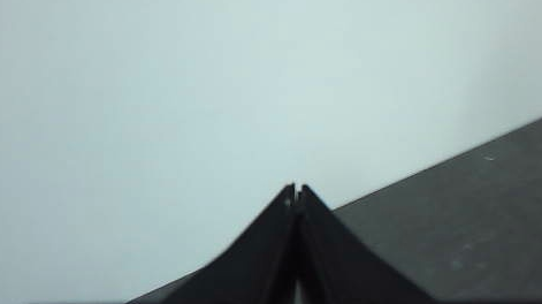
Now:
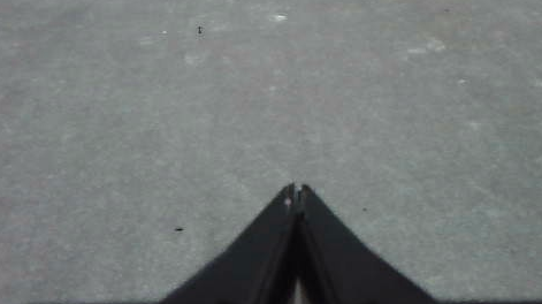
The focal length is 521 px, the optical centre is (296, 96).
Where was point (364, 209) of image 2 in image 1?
out of view
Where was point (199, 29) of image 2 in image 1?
out of view
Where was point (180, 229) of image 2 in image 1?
out of view
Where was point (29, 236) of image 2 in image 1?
out of view
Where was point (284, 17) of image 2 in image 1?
out of view
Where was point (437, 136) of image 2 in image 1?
out of view
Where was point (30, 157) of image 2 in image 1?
out of view
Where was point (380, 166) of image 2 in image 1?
out of view
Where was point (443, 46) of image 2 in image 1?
out of view
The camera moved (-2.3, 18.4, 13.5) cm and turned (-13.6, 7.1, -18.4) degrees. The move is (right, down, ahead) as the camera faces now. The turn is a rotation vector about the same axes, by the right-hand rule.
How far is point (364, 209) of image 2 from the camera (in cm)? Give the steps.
Match in image 1: out of view, so can't triangulate
Estimated depth ≈ 28.3 cm
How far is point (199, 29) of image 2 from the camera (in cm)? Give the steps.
Match in image 1: out of view, so can't triangulate
Estimated depth ≈ 48.0 cm
